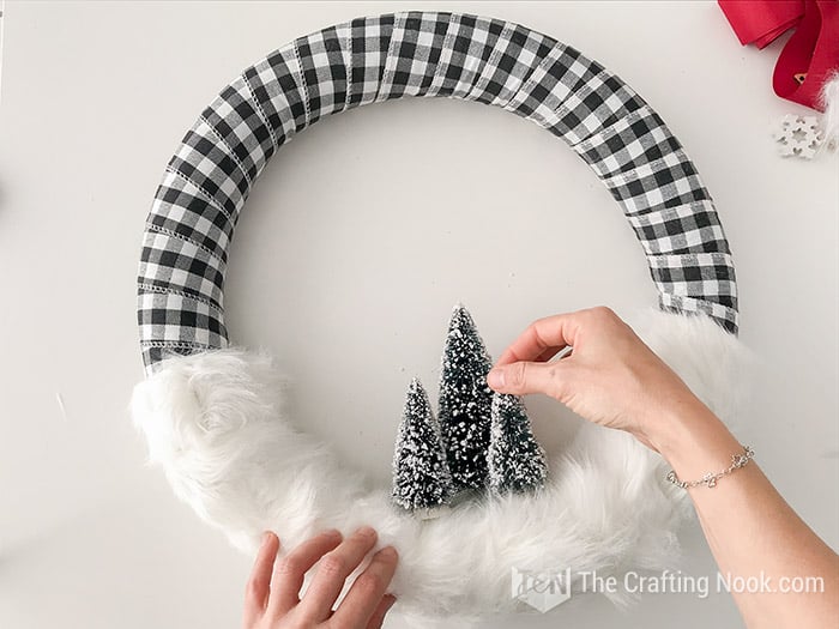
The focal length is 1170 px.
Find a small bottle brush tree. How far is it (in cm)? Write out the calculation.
Pixel: (464, 401)
Edges: (462, 306), (469, 488)
Apparent size = √((469 - 462)² + (488 - 306)²) = 182 px
Actual size ≈ 11.2 cm
Depth = focal length · actual size / apparent size = 1170 · 11.2 / 182 = 72.0 cm
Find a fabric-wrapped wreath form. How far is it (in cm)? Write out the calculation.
Pixel: (243, 386)
Edges: (148, 242), (732, 395)
Apparent size = √((732 - 148)² + (395 - 242)²) = 604 px
Actual size ≈ 37.6 cm
Depth = focal length · actual size / apparent size = 1170 · 37.6 / 604 = 72.8 cm
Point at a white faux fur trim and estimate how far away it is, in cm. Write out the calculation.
Pixel: (463, 545)
Edges: (151, 459), (683, 493)
Apparent size = √((683 - 151)² + (493 - 459)²) = 533 px
Actual size ≈ 31.9 cm
Depth = focal length · actual size / apparent size = 1170 · 31.9 / 533 = 70.0 cm
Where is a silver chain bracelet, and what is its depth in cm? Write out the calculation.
Pixel: (712, 476)
Edges: (674, 484), (754, 454)
Apparent size = √((754 - 674)² + (484 - 454)²) = 85 px
Actual size ≈ 4.5 cm
Depth = focal length · actual size / apparent size = 1170 · 4.5 / 85 = 61.9 cm
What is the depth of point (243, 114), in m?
0.74
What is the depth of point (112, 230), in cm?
76.4
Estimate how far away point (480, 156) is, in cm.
78.4
